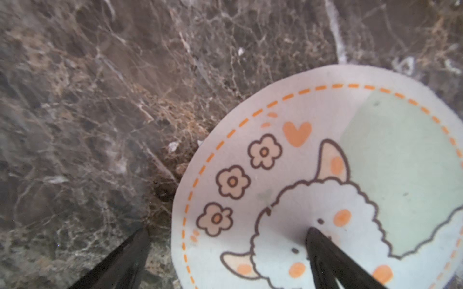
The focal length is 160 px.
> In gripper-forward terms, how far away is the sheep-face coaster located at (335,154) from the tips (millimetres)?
7 mm.
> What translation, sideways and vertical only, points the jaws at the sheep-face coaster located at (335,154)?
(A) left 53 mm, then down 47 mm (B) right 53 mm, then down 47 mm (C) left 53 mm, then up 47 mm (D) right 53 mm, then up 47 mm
(D) right 53 mm, then up 47 mm
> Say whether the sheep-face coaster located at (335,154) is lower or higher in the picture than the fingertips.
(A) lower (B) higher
(B) higher
